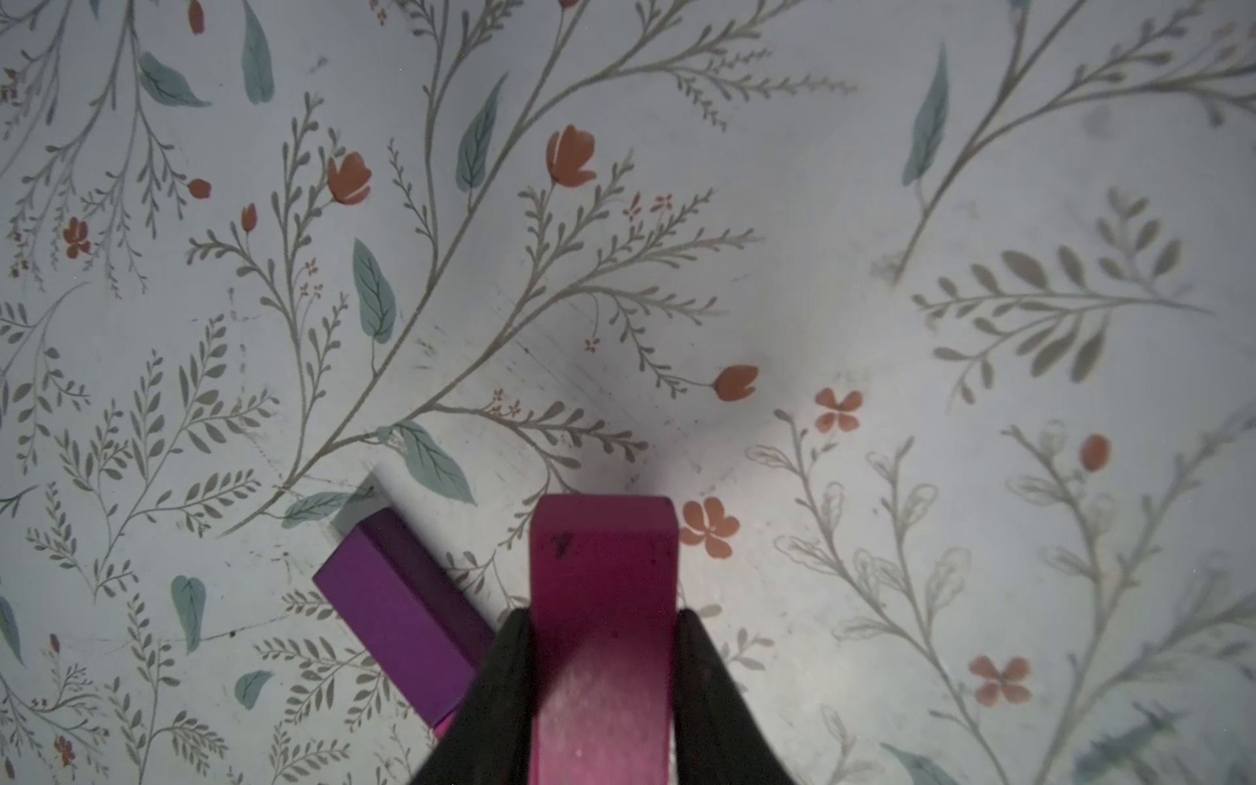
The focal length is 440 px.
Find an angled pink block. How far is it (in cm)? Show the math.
Location: (604, 541)
Endpoints: (536, 640), (672, 640)
Apparent span = 672 - 536 = 136 px
True span: about 2.6 cm
Distance from the camera = focal length * true span / apparent span = 440 * 2.6 / 136 = 8.4 cm
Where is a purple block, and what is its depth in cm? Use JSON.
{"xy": [381, 581], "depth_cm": 13.7}
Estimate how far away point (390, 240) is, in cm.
14.0
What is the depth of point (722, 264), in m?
0.118
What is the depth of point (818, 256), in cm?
11.2
